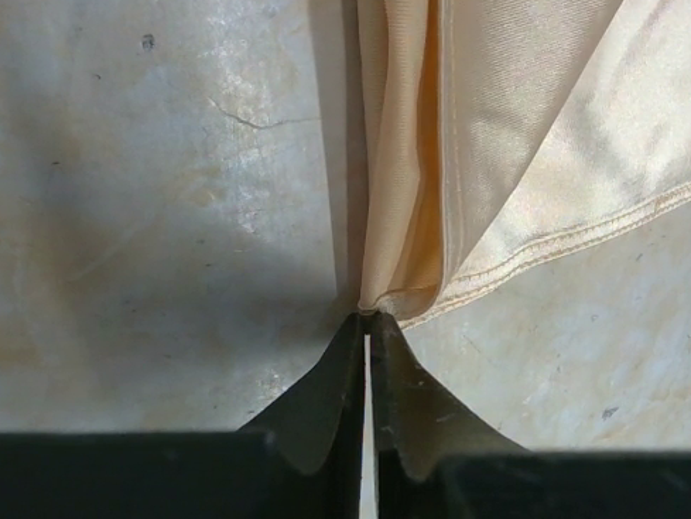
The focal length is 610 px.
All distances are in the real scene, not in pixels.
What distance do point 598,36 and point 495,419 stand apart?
12.4 centimetres

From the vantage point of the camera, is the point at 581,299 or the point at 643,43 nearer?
the point at 643,43

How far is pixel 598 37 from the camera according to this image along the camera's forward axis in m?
0.157

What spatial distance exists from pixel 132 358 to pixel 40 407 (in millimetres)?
18

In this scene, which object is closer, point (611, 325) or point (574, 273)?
point (574, 273)

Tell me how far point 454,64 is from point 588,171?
0.071 metres

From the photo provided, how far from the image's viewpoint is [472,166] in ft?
0.480

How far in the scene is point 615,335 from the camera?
23.2 centimetres

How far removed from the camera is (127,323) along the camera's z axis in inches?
4.70

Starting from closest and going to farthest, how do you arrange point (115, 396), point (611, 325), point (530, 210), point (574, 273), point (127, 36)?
point (127, 36), point (115, 396), point (530, 210), point (574, 273), point (611, 325)

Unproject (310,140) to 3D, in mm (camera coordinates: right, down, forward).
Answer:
(-7, -25, 127)

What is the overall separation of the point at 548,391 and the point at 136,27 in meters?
0.181

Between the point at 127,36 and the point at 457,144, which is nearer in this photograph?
the point at 127,36

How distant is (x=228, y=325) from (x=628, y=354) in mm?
181

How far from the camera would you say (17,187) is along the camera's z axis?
0.100m

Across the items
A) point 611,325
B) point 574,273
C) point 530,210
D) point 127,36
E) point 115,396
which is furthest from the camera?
point 611,325

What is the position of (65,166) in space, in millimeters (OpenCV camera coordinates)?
(-47, -16, 103)

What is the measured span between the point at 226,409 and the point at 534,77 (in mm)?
108

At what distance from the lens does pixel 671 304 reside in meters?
0.250

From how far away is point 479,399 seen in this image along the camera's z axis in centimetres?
19.6

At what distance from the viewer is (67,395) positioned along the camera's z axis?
0.118 m

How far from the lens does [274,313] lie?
138mm

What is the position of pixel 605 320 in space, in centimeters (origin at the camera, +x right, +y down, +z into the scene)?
(9.7, 2.3, 22.3)
